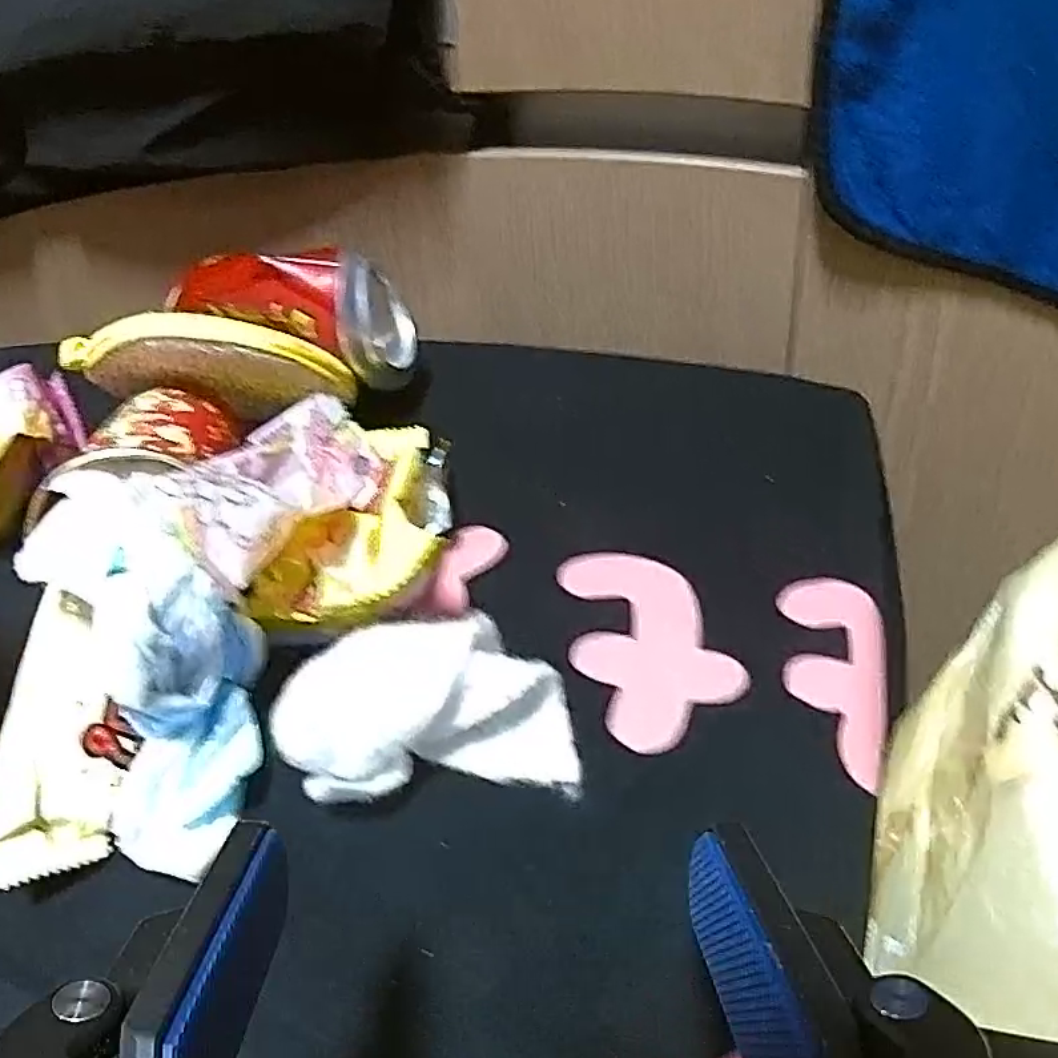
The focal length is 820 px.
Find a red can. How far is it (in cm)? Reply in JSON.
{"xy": [308, 297], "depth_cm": 28.2}
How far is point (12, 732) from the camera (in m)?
0.200
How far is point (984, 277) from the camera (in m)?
0.281
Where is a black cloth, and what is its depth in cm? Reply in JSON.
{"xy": [121, 57], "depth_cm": 28.6}
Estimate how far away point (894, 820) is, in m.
0.210
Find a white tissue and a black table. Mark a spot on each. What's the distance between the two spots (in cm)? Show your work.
White tissue: pixel (427, 709), depth ≈ 19.5 cm
Black table: pixel (627, 470), depth ≈ 29.4 cm
Difference in the image plane ≈ 10.1 cm
Depth difference = 29.4 − 19.5 = 9.9 cm
Distance = √(difference in the image plane² + depth difference²) = √(10.1² + 9.9²) = 14.1 cm
